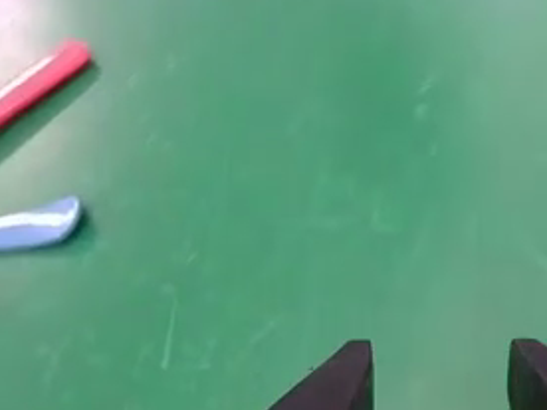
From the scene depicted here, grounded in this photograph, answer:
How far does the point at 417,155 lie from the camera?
0.225m

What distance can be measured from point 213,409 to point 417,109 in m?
0.132

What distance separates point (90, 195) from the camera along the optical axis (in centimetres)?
26.0

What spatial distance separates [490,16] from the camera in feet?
0.884

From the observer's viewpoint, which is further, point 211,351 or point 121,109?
point 121,109

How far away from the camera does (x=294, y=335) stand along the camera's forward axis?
18.9 centimetres

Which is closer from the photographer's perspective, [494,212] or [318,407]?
[318,407]

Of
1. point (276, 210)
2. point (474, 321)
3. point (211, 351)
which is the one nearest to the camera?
point (474, 321)

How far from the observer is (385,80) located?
0.259 meters

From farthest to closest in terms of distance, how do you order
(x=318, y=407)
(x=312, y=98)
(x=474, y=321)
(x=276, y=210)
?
(x=312, y=98), (x=276, y=210), (x=474, y=321), (x=318, y=407)

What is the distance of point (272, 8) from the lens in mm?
318

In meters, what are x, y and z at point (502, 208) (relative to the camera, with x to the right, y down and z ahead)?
(0.073, 0.001, 0.198)

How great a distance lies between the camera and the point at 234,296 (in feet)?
0.675

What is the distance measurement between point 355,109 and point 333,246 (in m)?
0.068

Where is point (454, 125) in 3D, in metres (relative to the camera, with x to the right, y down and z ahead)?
(0.066, -0.029, 0.230)

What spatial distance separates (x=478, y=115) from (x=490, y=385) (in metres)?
0.108

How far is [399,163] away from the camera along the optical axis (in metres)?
0.225

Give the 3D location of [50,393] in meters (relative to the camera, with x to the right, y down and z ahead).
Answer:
(-0.066, 0.057, 0.201)

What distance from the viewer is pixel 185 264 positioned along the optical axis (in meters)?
0.221

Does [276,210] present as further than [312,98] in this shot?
No

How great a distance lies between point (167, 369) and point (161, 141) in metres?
0.106

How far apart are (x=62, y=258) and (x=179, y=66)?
0.356ft

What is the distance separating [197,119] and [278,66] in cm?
4.3
